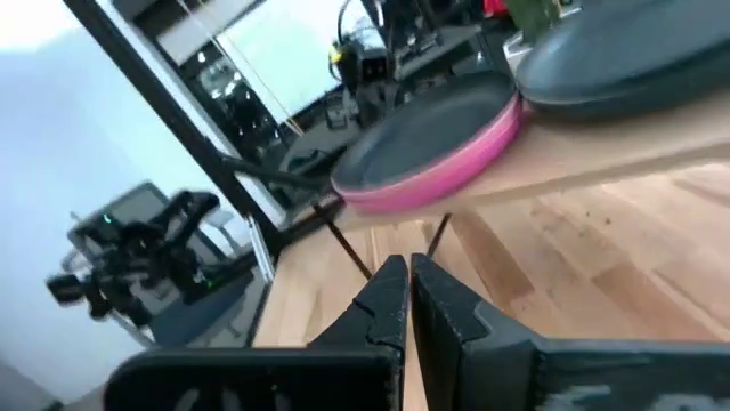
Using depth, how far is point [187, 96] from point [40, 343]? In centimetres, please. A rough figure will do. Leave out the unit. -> 242
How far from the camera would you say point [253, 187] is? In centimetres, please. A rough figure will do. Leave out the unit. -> 85
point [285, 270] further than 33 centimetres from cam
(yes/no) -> Yes
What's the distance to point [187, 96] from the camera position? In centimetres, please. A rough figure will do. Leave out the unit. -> 358
